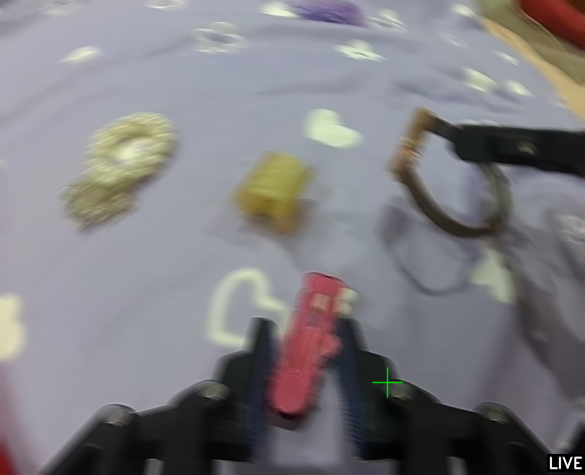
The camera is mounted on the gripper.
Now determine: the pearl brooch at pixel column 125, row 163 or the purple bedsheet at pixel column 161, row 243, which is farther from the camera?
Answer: pearl brooch
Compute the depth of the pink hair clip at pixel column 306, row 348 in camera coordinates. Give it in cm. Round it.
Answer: 11
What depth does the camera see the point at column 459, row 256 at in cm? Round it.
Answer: 16
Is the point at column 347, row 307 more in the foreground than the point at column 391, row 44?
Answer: yep
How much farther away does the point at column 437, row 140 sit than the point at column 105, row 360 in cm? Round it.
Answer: 11
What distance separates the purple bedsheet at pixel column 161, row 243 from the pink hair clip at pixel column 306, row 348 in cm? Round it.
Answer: 9
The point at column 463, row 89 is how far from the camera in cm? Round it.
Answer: 29
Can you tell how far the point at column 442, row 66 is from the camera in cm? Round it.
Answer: 31
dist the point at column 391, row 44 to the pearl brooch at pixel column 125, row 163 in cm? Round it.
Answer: 30
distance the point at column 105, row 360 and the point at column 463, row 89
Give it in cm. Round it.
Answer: 39
